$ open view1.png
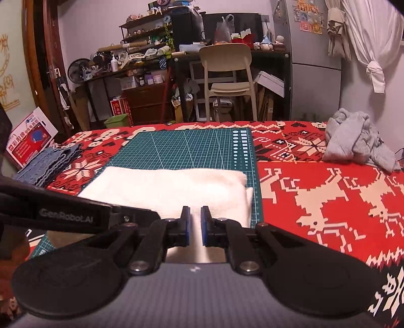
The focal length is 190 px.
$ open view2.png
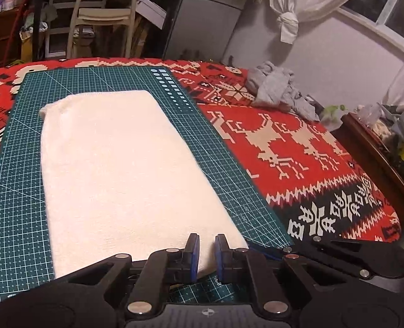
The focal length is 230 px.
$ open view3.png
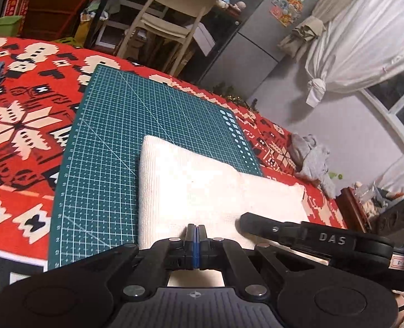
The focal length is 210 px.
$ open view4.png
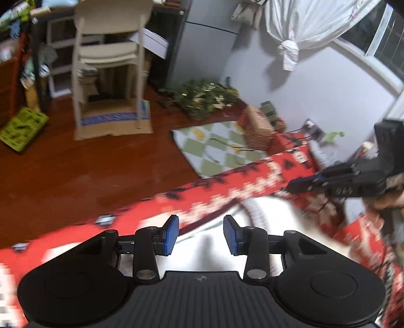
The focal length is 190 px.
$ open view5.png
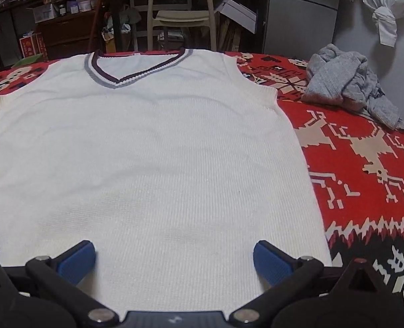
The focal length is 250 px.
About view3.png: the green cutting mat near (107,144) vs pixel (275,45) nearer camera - The green cutting mat near (107,144).
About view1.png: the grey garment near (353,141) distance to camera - 24 cm.
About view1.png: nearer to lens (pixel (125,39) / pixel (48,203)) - Pixel (48,203).
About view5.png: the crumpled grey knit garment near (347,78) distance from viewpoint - 30 cm.
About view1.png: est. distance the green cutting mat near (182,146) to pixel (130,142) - 15 cm.
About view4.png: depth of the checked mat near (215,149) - 111 cm.
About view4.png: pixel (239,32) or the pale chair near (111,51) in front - The pale chair near (111,51).
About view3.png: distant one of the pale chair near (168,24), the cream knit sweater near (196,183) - The pale chair.
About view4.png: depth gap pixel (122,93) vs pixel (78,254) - 109 cm.
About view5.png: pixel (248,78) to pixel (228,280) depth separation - 24 cm.
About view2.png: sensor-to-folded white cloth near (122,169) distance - 18 cm.
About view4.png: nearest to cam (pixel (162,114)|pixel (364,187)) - Pixel (364,187).
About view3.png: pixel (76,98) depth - 22 cm.
